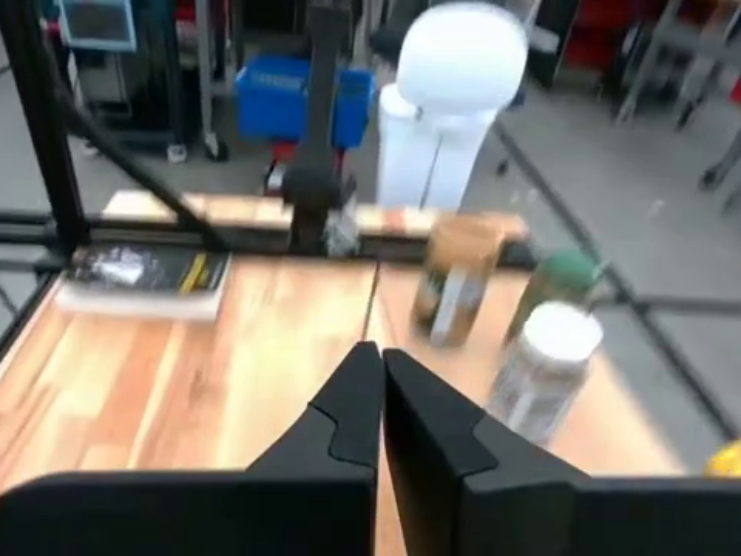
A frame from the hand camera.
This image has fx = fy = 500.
(1) If the photo is revealed on screen with a downward wipe, which of the green-lidded jar at (567, 275) or the white-lidded jar at (542, 376) shows up first?
Solution: The green-lidded jar
(2) Suppose the white lid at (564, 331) gets flicked horizontally so it crosses the whole picture before leaving. Does it go left or right?
Solution: Left
(3) Suppose the lens faces south horizontally: is the white lid more to the east or west of the image centre?
Solution: West
